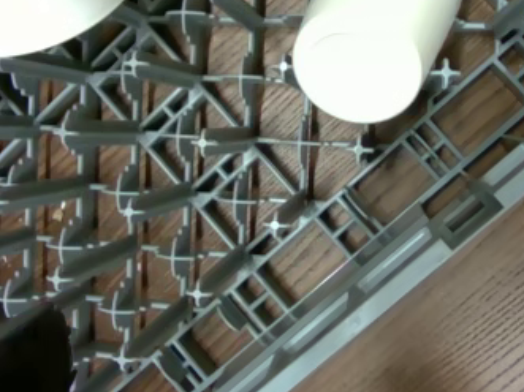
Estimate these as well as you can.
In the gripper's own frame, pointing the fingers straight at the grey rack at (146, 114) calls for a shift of 0.112 meters to the left and 0.052 meters down.
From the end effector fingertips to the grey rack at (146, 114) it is 0.275 meters.
